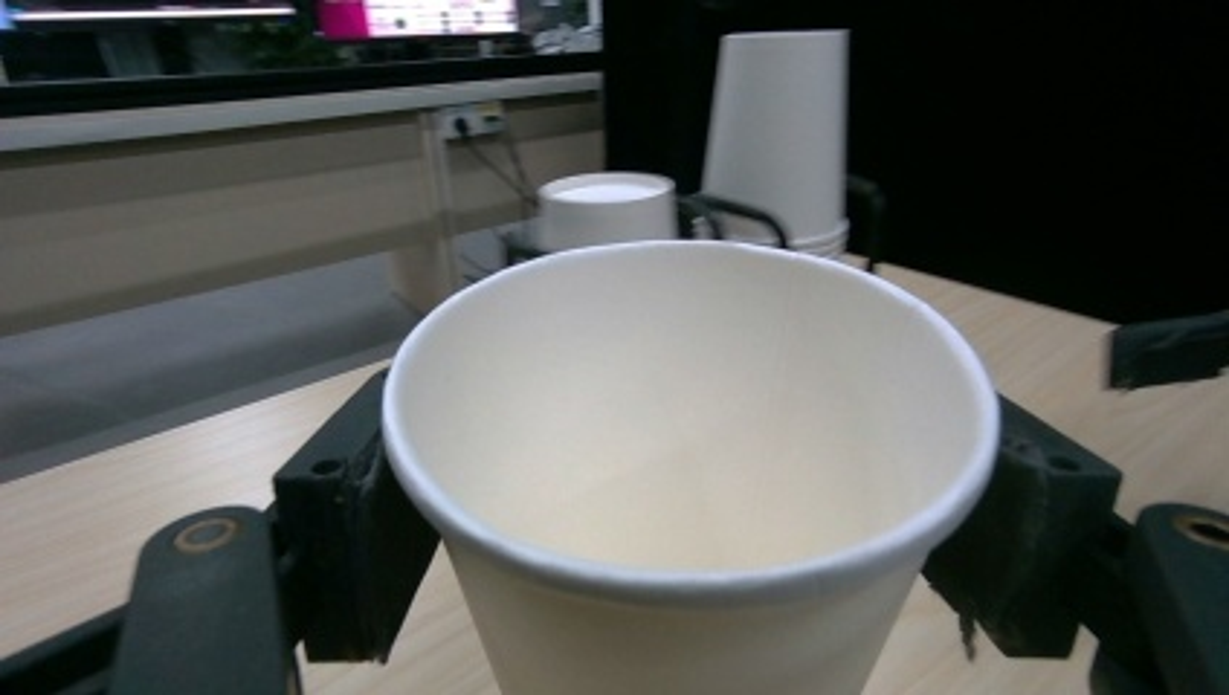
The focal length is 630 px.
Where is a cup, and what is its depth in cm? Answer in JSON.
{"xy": [694, 415], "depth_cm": 10.1}
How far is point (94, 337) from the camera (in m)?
1.876
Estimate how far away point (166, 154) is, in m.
1.237
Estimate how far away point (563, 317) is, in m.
0.095
